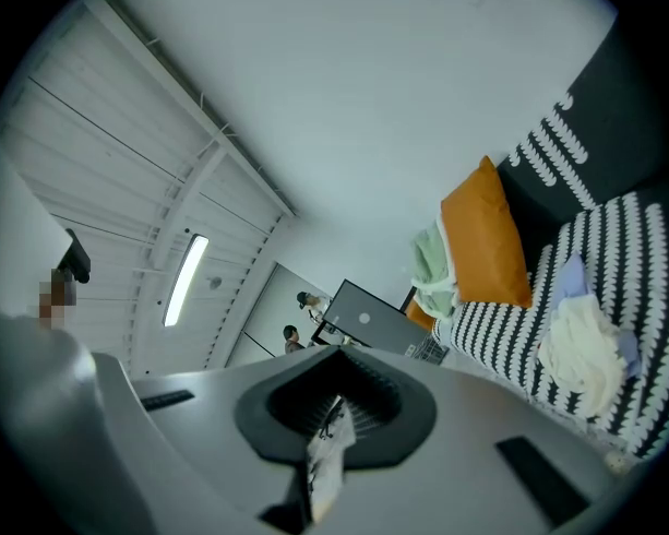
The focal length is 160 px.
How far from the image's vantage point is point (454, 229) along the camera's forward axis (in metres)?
0.587

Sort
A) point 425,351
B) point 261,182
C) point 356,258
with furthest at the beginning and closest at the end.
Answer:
1. point 356,258
2. point 261,182
3. point 425,351

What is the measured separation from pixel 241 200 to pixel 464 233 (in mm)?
2115

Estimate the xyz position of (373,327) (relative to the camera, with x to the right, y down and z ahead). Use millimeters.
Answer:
(256, 393, 1031)

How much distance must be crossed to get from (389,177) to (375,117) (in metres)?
0.363

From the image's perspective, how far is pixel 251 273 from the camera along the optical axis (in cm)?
247.0

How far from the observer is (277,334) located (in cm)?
260.5

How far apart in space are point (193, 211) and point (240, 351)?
248.8 cm

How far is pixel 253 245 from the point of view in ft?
7.462

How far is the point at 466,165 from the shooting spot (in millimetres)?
465

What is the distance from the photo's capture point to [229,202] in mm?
1604

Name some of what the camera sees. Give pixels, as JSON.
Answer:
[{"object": "cloth", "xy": [585, 343]}]

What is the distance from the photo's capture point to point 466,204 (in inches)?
18.74

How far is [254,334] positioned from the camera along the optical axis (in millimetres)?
2685

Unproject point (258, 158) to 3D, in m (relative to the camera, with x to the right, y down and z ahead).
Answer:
(-0.750, -1.048, 1.345)

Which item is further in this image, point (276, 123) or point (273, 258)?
point (273, 258)

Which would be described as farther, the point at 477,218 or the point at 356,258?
the point at 356,258

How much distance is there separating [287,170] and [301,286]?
1722mm
